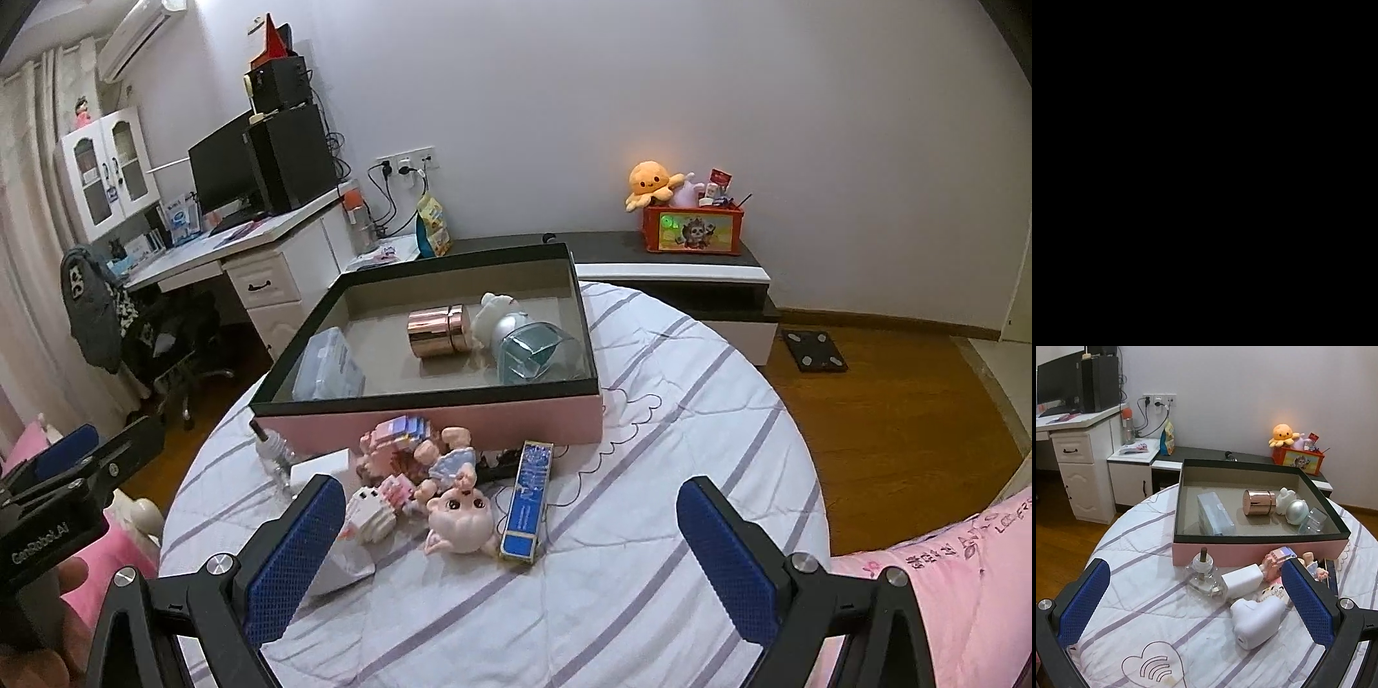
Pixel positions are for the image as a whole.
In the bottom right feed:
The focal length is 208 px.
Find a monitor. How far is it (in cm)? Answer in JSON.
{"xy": [1059, 381], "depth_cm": 113.9}
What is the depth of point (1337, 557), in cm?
28.8
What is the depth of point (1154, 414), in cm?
138.9
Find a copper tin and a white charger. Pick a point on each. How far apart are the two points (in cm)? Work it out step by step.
Copper tin: pixel (1258, 502), depth ≈ 35.3 cm
White charger: pixel (1243, 580), depth ≈ 22.7 cm
Difference in the image plane ≈ 10.6 cm
Depth difference = 35.3 - 22.7 = 12.6 cm
Distance = sqrt(difference in the image plane^2 + depth difference^2) = sqrt(10.6^2 + 12.6^2) = 16.5 cm
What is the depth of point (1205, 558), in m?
0.229
